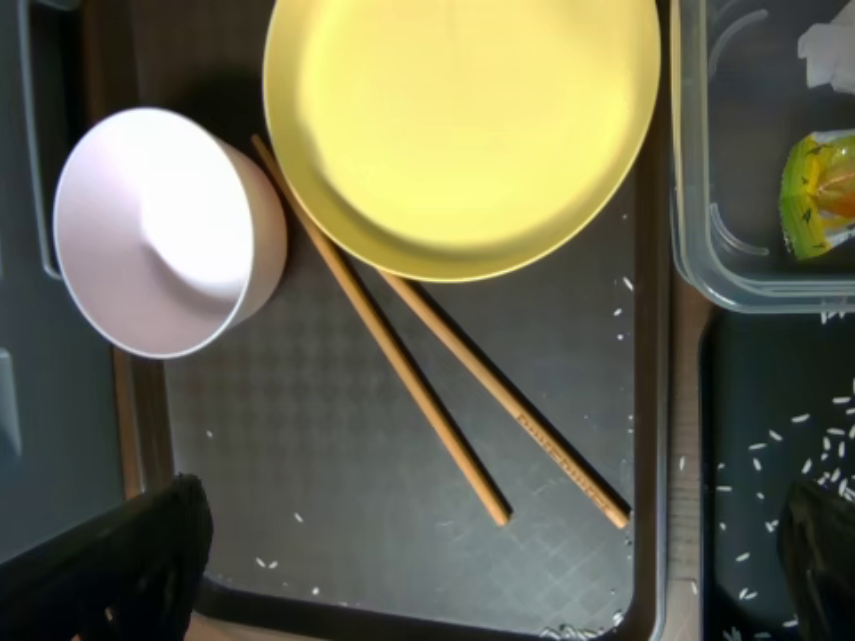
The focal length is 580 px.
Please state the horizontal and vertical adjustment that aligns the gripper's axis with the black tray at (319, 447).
9.4 cm to the left, then 12.8 cm down
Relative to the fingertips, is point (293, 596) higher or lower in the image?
lower
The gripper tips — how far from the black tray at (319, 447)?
about 24.8 cm
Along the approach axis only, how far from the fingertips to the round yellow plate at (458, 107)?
about 22.1 cm
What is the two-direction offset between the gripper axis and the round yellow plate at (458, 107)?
1.5 cm to the left, then 4.8 cm up
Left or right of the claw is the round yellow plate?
left
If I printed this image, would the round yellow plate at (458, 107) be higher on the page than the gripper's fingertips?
yes
